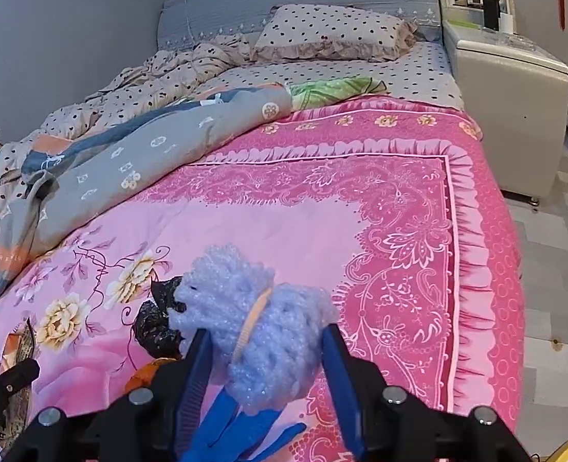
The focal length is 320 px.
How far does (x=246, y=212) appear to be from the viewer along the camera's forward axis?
48.1 centimetres

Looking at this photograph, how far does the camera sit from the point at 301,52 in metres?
1.385

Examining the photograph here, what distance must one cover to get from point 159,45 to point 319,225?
7.934 ft

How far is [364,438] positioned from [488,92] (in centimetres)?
116.5

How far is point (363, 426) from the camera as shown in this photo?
6.8 centimetres

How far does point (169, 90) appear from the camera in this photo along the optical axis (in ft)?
4.252

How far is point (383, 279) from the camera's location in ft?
1.054

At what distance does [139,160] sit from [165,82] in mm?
984

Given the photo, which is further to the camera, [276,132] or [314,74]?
[314,74]

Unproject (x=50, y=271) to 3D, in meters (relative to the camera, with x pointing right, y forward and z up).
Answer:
(-0.438, 0.472, -0.068)

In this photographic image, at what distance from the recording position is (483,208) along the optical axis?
365 millimetres

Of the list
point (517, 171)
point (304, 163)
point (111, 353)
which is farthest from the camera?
point (517, 171)

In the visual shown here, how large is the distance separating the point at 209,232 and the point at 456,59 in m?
0.991

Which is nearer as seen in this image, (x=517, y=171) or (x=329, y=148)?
(x=329, y=148)

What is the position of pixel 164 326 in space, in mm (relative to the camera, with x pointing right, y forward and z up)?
(-124, 303, -99)

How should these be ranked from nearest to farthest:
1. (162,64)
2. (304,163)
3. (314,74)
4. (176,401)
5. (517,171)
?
(176,401) < (304,163) < (517,171) < (314,74) < (162,64)

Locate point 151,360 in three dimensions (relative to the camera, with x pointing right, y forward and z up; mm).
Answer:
(-148, 311, -144)

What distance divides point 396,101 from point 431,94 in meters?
0.236

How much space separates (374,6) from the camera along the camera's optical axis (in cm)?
138.3

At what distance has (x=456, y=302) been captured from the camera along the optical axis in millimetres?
280

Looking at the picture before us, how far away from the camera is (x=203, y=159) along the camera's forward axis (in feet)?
2.253

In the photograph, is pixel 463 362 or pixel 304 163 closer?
pixel 463 362

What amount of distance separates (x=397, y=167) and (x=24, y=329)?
1.666ft
